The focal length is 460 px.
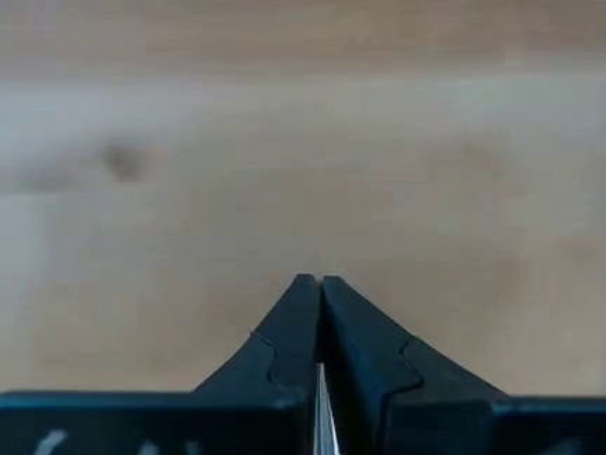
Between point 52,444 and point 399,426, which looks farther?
point 399,426

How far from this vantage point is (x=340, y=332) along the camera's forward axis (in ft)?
0.270

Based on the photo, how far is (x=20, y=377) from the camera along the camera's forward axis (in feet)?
0.330

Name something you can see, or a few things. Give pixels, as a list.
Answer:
- thin silvery strip (321, 416)

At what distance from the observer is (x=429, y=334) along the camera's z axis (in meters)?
0.112

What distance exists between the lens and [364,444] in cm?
7.1

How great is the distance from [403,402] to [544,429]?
23 mm

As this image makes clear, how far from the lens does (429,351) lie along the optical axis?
0.071 metres

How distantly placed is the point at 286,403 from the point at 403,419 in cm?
2.8

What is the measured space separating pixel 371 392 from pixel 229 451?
0.036 m

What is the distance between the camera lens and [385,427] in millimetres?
62

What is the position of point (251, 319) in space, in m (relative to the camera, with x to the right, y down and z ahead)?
(-0.012, 0.021, 0.105)

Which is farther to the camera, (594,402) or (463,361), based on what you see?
(463,361)

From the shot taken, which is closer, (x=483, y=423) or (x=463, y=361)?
(x=483, y=423)

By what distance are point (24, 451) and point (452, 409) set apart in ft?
0.124

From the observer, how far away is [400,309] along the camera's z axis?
110mm

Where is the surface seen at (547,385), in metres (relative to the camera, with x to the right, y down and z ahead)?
(0.063, 0.040, 0.119)

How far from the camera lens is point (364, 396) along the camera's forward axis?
7.0 centimetres
